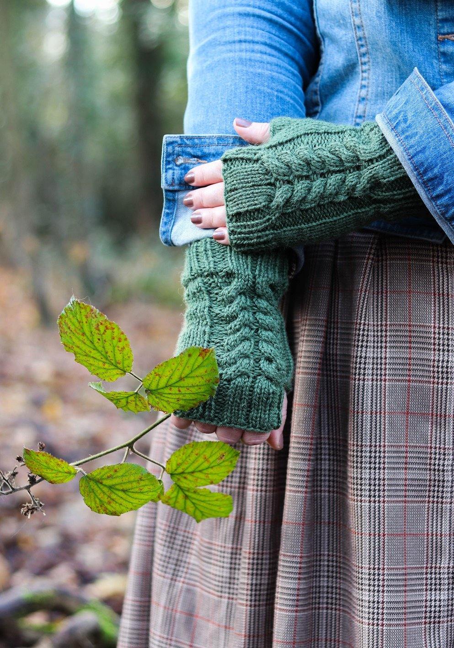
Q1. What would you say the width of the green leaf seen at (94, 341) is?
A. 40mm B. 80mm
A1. A. 40mm

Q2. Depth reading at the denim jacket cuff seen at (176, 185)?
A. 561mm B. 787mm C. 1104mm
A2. B. 787mm

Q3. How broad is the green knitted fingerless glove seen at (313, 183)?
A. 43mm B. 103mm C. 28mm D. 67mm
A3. B. 103mm

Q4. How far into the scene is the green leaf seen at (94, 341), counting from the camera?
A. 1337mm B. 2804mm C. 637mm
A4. C. 637mm

